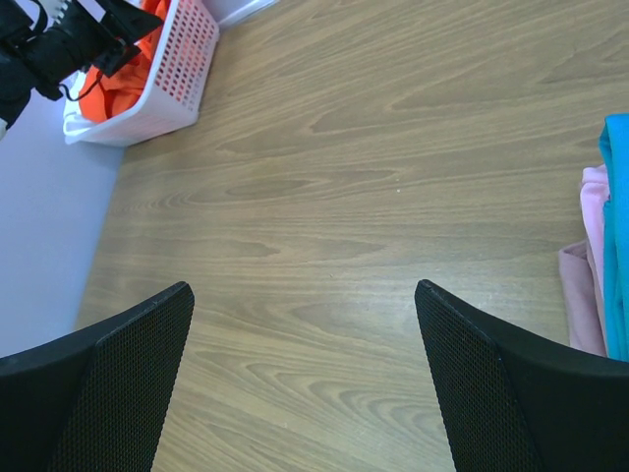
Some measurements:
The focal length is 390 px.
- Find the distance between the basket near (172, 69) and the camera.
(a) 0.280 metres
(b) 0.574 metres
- (b) 0.574 metres
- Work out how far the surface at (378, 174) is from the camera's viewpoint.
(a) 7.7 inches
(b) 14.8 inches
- (b) 14.8 inches
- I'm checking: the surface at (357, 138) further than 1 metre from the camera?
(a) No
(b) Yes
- (a) No
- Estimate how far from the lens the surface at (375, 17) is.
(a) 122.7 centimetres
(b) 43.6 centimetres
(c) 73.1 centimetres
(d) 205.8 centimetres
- (b) 43.6 centimetres
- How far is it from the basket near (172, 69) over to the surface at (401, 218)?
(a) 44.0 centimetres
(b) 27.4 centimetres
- (a) 44.0 centimetres
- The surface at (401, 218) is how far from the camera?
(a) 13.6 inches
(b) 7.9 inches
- (a) 13.6 inches
